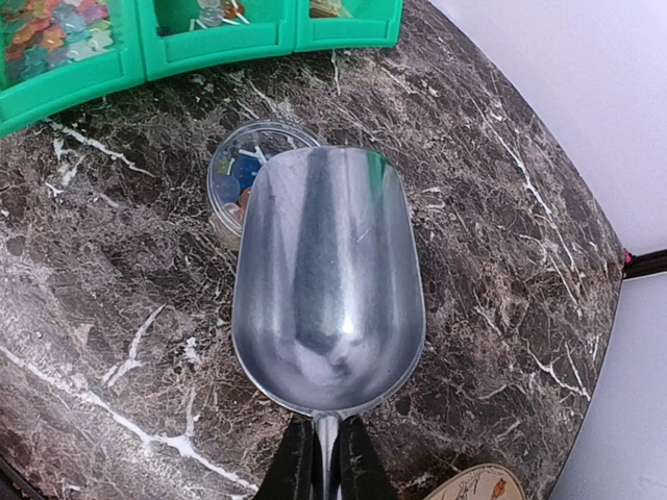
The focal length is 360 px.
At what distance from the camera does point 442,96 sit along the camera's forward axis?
374 millimetres

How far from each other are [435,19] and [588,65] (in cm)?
23.3

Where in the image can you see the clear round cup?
(231, 172)

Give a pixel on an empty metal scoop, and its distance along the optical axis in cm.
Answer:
(328, 281), 12.2 cm

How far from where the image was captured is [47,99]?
0.541 ft

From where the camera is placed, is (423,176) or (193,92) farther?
(423,176)

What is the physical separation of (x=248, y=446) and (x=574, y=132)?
1.979 ft

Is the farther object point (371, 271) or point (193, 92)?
point (193, 92)

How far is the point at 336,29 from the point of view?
0.269 metres

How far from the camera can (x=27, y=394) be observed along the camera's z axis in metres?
0.176

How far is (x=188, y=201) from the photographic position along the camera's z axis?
25.0cm

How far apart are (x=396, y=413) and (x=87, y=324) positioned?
0.815 feet

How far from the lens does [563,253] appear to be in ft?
1.319

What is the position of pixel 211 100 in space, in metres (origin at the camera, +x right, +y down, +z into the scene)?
(-0.095, -0.126, 0.272)

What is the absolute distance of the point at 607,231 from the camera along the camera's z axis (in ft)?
1.548

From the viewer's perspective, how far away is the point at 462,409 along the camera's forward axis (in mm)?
296

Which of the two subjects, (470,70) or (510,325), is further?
(470,70)

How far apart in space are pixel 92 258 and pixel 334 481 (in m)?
0.224

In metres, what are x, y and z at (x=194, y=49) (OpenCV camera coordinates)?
(-0.091, -0.142, 0.213)
